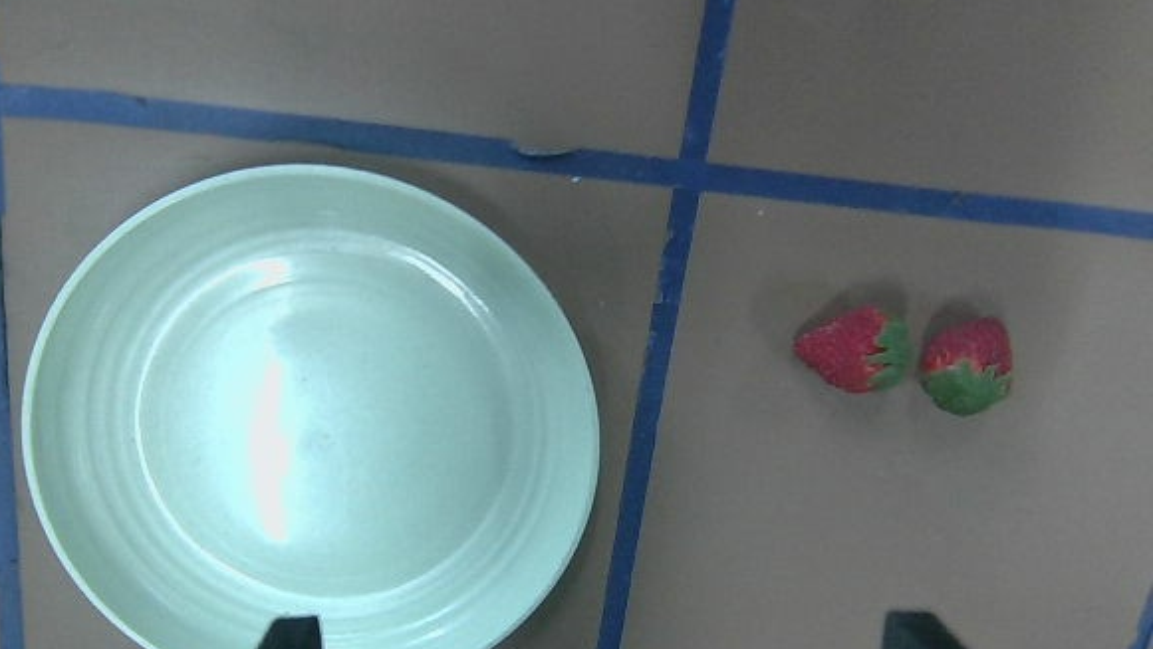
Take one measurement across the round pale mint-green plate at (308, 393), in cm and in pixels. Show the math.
Physical span ≈ 19.6 cm
Edges: (24, 390), (596, 469)
Apparent span = √((596 − 24)² + (469 − 390)²) = 577 px
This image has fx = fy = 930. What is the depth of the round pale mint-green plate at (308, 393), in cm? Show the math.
Depth = focal length × physical span / apparent span = 930 × 19.6 / 577 = 31.6 cm
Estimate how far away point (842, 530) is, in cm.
37.9
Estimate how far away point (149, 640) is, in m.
0.342
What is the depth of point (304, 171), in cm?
29.2
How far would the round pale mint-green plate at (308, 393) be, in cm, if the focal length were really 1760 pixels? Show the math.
Depth = focal length × physical span / apparent span = 1760 × 19.6 / 577 = 59.8 cm
